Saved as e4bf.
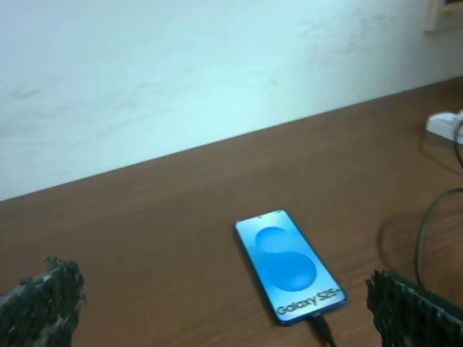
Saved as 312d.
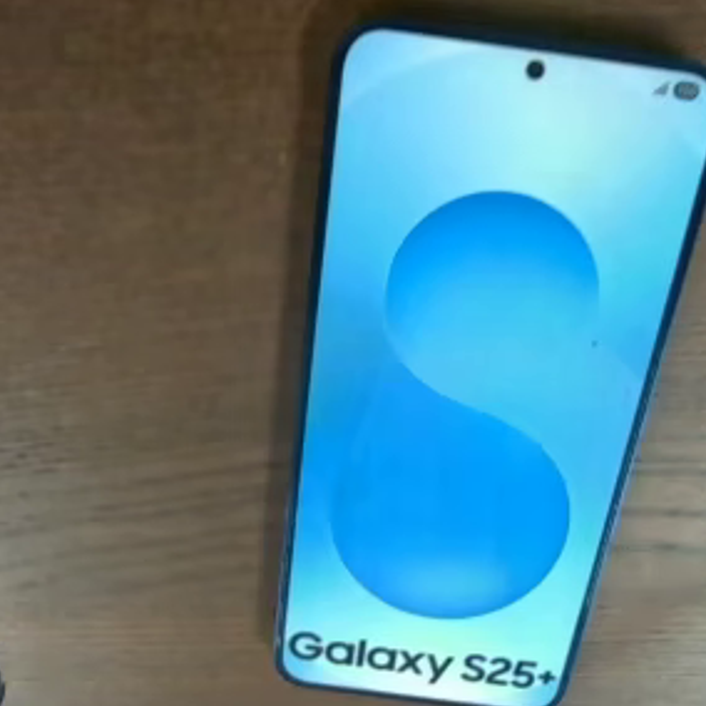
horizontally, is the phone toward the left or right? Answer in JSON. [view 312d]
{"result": "right"}
